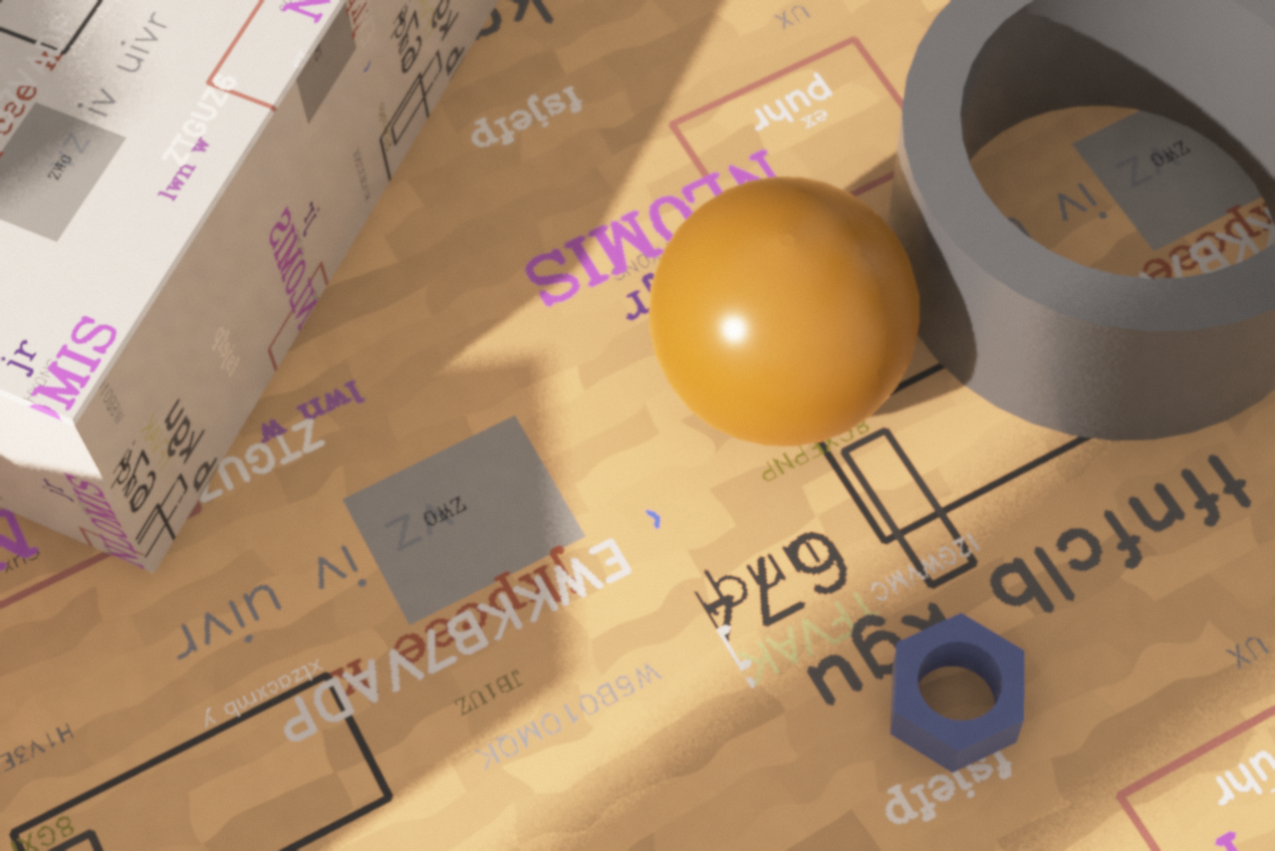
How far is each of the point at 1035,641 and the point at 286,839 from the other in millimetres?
159

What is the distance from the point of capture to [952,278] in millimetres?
480

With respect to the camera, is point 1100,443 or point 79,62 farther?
point 1100,443

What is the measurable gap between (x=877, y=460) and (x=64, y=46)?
0.628 feet

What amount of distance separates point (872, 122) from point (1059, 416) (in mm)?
90

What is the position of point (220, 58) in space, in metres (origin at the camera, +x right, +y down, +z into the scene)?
(-0.085, -0.075, 0.469)

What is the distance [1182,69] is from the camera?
0.522 metres

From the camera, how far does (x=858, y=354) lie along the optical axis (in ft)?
1.517

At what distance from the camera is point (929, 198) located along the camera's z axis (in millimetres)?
474

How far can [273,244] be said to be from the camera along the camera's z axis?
19.19 inches

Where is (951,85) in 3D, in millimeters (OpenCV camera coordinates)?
(66, -72, 487)

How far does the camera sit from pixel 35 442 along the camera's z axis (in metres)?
0.451

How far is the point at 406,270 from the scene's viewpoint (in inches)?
20.73

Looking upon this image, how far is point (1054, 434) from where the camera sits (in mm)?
502

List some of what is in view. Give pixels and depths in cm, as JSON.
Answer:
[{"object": "nut", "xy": [975, 657], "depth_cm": 47.1}]

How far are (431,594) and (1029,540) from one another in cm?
12.7

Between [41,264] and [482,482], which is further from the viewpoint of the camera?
[482,482]

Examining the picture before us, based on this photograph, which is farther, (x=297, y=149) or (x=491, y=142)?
(x=491, y=142)
